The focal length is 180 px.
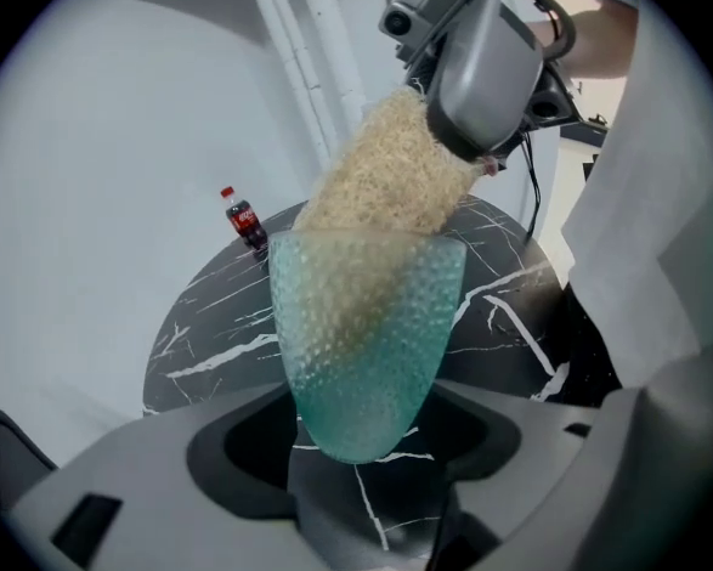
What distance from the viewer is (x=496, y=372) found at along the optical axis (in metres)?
0.121

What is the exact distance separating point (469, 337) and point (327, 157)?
0.753 meters

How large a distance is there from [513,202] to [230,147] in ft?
3.809

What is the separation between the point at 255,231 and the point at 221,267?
141 mm

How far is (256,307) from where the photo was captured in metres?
0.257

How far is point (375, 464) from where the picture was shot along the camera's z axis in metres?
0.098

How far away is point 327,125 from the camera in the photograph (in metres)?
0.534

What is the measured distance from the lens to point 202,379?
0.596 ft

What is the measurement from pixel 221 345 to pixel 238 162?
77.1cm

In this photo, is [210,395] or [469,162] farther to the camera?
[210,395]

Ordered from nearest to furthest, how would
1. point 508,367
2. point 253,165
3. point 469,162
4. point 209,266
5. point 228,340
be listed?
point 469,162
point 508,367
point 228,340
point 209,266
point 253,165

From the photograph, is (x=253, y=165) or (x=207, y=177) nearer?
(x=207, y=177)

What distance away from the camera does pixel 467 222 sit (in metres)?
0.281

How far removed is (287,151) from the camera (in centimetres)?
72.9

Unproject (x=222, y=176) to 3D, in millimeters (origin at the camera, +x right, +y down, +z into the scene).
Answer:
(-525, -439, 574)

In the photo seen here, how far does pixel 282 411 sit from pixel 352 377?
0.034 meters

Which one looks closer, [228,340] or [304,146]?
[228,340]

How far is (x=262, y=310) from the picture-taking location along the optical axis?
24.9 cm

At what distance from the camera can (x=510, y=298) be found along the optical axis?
16.4 cm

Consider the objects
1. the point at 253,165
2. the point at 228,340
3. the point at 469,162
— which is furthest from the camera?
the point at 253,165

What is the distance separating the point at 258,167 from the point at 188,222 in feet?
1.228

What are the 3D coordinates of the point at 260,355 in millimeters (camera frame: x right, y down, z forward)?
(-113, 82, 192)

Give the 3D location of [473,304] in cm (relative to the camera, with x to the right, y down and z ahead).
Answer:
(12.2, 1.9, 17.3)
